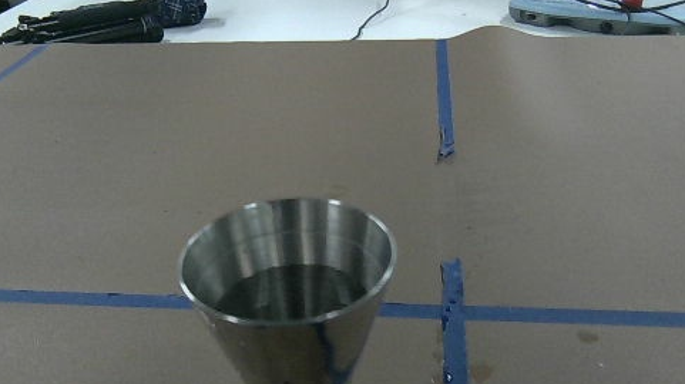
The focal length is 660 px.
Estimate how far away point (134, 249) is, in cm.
36.1
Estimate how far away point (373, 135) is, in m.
0.463
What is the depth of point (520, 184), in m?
0.396
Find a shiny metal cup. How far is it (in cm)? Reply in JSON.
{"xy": [286, 276], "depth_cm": 16.7}
